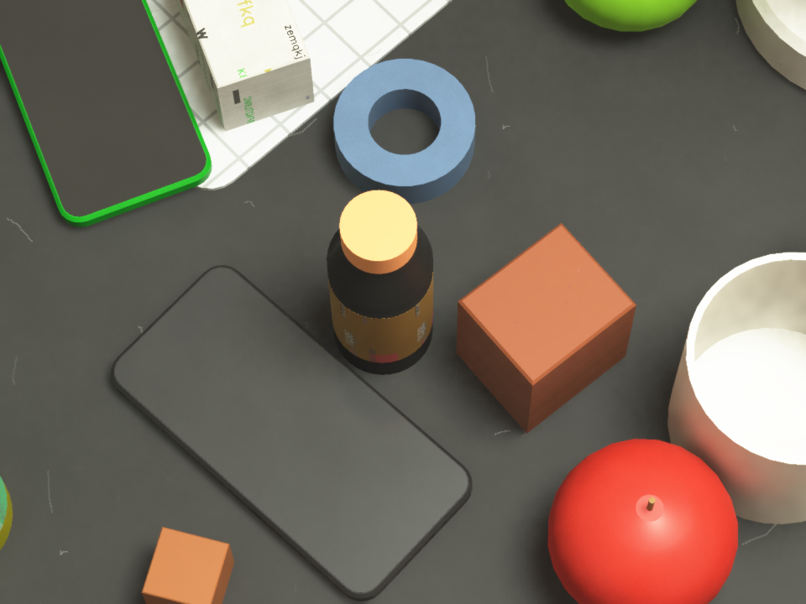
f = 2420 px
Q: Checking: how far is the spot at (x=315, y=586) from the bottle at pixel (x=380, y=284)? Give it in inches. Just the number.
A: 5.3
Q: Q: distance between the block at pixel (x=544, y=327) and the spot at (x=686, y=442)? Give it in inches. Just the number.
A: 3.0
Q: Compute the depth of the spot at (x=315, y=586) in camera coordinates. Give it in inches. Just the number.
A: 39.2
